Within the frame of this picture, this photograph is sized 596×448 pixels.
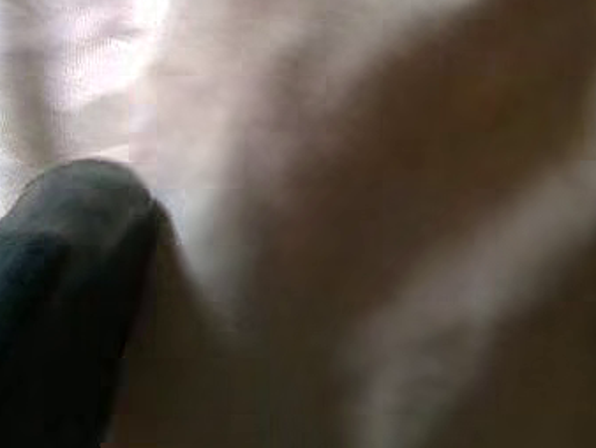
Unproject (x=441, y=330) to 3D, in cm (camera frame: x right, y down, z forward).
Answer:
(2.0, 1.5, 10.0)

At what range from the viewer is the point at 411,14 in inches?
3.74

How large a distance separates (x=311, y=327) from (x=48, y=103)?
0.054m

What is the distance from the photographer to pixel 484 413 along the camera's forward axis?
0.330ft

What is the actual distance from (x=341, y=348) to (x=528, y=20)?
0.055 metres

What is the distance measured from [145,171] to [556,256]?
6.0cm

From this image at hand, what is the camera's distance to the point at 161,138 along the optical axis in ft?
0.335

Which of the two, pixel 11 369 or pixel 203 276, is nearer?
pixel 11 369

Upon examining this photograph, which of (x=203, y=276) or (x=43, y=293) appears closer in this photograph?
(x=43, y=293)

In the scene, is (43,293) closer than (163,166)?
Yes

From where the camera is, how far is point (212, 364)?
0.311ft

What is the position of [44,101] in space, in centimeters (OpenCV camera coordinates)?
(-3.9, -1.9, 11.3)

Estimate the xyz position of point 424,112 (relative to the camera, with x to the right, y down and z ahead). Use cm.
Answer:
(1.8, -1.6, 9.8)

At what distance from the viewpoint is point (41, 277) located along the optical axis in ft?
0.241

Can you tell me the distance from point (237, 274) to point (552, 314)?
46 mm

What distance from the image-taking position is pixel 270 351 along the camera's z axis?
9.6 cm

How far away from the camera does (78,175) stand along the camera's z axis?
0.095m

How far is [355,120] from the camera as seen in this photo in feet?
0.314

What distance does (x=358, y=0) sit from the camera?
9.6 centimetres

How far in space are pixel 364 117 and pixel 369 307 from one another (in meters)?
0.027
